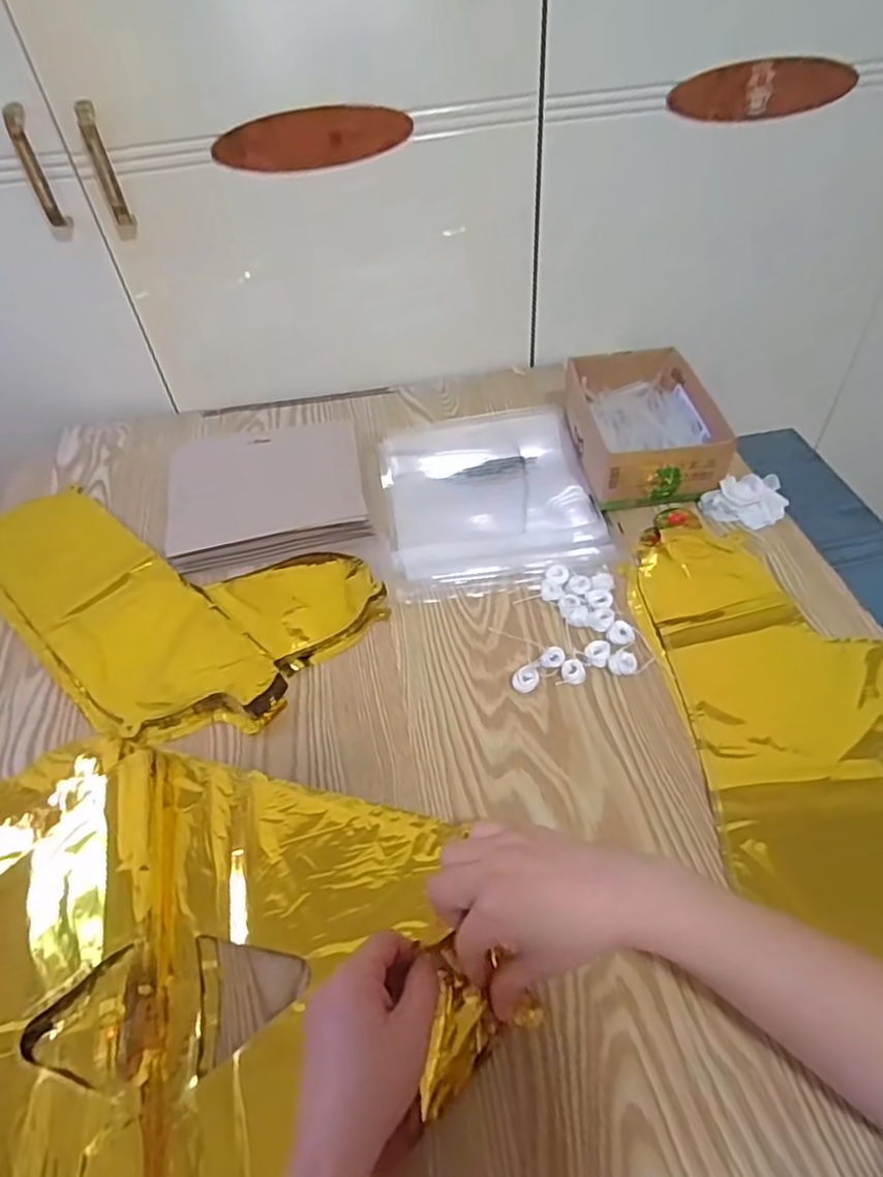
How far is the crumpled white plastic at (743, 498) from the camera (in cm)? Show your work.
Edge pixels: (698, 503), (788, 503)
Actual size: about 8.6 cm
Size in the image = 788 - 698 = 90 px
Focal length: about 660 px
Distance from the camera = focal length * actual size / size in the image = 660 * 8.6 / 90 = 63.1 cm
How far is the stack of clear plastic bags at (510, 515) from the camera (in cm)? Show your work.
Edge pixels: (393, 555), (601, 512)
Actual size: about 21.4 cm
Size in the image = sqrt((601 - 393)^2 + (555 - 512)^2) = 212 px
Distance from the camera = focal length * actual size / size in the image = 660 * 21.4 / 212 = 66.6 cm
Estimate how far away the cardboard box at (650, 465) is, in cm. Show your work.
Edge pixels: (568, 428), (731, 428)
Actual size: about 17.0 cm
Size in the image = 731 - 568 = 163 px
Distance from the camera = focal length * actual size / size in the image = 660 * 17.0 / 163 = 68.8 cm
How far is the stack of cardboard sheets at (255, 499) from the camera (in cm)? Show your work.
Edge pixels: (166, 516), (362, 482)
Actual size: about 20.5 cm
Size in the image = sqrt((362 - 166)^2 + (516 - 482)^2) = 199 px
Distance from the camera = focal length * actual size / size in the image = 660 * 20.5 / 199 = 68.0 cm
